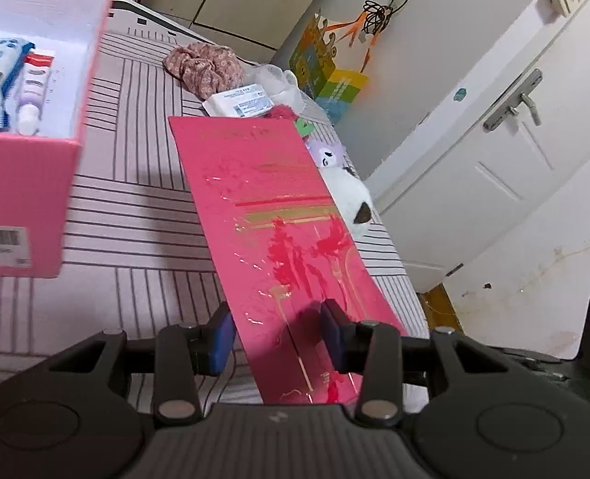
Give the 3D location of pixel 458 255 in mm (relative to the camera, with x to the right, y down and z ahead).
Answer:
(726, 73, 1412)

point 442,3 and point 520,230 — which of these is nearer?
point 442,3

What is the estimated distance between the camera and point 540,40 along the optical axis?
547 millimetres

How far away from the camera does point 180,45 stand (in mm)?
419

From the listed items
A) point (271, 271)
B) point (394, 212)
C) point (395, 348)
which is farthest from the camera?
point (394, 212)

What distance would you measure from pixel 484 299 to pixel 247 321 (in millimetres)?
1642

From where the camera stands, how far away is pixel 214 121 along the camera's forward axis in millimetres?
191

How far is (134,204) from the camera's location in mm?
234

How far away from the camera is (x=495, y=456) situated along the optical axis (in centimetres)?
4.4

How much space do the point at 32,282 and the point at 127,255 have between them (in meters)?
0.069

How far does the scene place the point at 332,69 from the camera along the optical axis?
0.736 m

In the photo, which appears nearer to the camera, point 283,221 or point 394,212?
point 283,221

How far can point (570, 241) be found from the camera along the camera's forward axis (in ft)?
3.777

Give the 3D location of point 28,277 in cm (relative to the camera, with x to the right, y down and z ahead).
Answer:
(-15.0, 2.3, 15.2)

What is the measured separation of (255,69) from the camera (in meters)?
0.408

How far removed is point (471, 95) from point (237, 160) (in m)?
0.712

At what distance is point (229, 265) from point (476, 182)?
1.018 m

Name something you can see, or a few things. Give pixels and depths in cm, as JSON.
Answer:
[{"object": "colourful paper bag", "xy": [328, 69], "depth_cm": 74.9}, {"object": "flat pink lid", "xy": [273, 221], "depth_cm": 17.4}, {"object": "white door", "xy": [504, 129], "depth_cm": 78.3}, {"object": "tube", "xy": [34, 87], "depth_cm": 19.8}, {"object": "striped bed", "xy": [134, 203], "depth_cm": 23.4}, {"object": "small white pack", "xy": [240, 101], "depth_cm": 35.8}]
